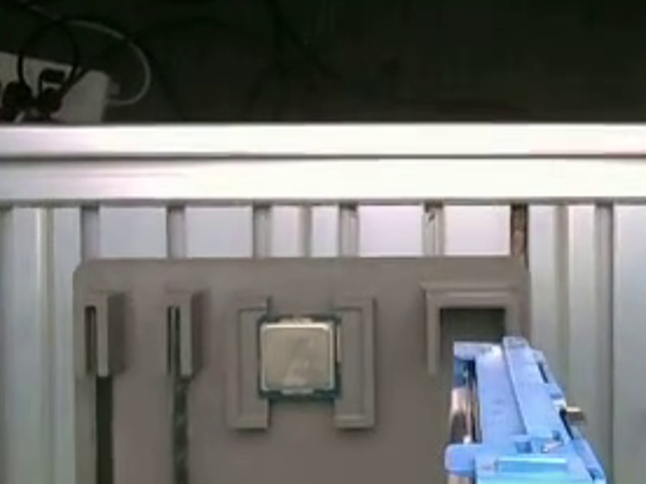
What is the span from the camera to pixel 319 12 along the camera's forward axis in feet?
4.08

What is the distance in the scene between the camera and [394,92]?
1.24m

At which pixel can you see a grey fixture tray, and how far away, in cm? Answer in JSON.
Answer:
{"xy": [172, 433], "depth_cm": 42.6}

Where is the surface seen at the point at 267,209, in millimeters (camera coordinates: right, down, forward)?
(-24, -15, 436)

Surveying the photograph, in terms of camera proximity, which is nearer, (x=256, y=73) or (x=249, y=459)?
(x=249, y=459)

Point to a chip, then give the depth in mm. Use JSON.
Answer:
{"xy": [296, 356], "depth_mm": 416}

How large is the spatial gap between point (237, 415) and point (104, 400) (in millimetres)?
60

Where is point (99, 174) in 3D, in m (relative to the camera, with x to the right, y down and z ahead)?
(-0.101, -0.032, 0.443)

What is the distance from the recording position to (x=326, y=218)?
1.417ft

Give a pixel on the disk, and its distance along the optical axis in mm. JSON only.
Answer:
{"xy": [513, 457], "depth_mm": 138}

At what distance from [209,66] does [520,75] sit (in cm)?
41.9

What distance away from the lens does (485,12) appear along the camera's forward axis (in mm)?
1219

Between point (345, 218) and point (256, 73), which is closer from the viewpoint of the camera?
point (345, 218)

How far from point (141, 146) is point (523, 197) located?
0.18 metres

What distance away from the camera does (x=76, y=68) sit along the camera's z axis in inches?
50.64

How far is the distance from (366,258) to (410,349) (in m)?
0.05

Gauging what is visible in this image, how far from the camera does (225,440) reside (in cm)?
43.3

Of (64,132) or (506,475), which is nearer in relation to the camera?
(506,475)

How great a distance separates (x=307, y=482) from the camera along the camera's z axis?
430mm

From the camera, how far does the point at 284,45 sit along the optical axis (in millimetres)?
1254
